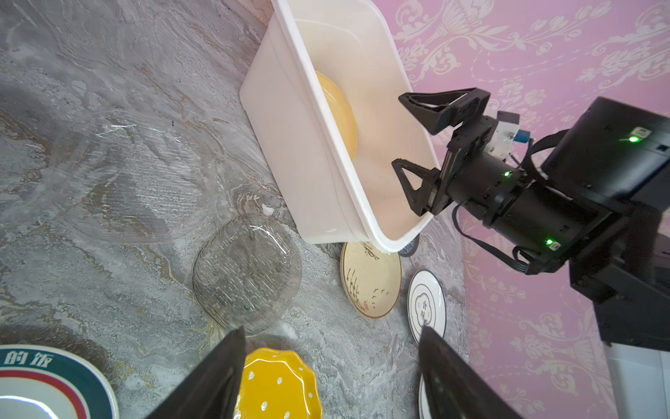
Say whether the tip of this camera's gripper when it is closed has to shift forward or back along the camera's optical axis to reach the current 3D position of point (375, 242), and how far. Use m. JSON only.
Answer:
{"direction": "forward", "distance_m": 0.185}

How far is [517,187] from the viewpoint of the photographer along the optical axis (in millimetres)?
217

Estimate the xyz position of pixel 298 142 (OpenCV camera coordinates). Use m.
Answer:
(-0.044, -0.076, 0.303)

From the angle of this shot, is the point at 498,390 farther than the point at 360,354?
Yes

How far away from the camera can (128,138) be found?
0.282 m

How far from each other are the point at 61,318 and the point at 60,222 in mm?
86

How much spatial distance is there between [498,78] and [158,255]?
693mm

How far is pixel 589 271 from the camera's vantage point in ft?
0.590

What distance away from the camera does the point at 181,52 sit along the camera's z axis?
34.3cm

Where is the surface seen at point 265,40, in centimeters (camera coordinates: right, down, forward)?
(-8.4, -19.2, 29.3)

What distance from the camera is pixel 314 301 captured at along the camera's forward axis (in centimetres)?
40.5

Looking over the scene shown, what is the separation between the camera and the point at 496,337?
2.406 feet

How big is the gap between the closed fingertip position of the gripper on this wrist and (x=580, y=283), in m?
0.214

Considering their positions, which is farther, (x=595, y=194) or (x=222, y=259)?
(x=222, y=259)

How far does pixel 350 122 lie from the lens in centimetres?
47.5

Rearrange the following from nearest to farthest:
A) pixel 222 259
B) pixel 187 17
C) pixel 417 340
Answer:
pixel 222 259 → pixel 187 17 → pixel 417 340

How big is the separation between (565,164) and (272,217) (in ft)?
1.138

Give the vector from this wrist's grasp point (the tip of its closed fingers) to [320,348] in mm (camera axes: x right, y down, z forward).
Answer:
(-19, 173, 301)

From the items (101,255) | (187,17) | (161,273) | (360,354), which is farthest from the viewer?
(360,354)

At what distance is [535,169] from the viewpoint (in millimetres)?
214

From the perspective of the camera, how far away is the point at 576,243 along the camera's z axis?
197 mm

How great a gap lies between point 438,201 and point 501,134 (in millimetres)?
113

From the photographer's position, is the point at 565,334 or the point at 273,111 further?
the point at 565,334

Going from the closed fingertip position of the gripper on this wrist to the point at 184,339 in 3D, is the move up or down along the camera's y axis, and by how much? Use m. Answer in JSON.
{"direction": "down", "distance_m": 0.097}

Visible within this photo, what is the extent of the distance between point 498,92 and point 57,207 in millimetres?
771

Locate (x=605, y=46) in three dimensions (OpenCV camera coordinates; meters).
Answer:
(0.504, -0.274, 0.434)

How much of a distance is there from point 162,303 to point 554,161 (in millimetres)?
407
